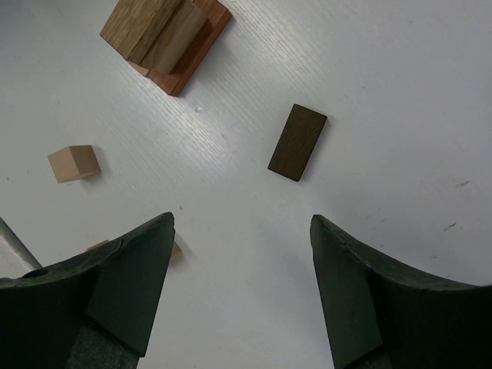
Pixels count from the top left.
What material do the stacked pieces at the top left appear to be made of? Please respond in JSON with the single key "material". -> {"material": "wood"}
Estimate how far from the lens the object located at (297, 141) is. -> About 10.0 inches.
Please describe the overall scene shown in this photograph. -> The photograph looks down on a pale, smooth surface on which several blocks are placed. A dark brown rectangular block lies by itself, a small light brown cube sits to the left, and a group of brown pieces is at the top left. Two black gripper fingers extend into view from the bottom corners, and one of them partly covers another light brown piece.
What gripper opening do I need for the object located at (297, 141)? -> About 1.2 inches.
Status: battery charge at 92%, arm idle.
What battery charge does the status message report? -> 92%
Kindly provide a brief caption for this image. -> A black gripper is positioned above brown blocks on a pale surface.
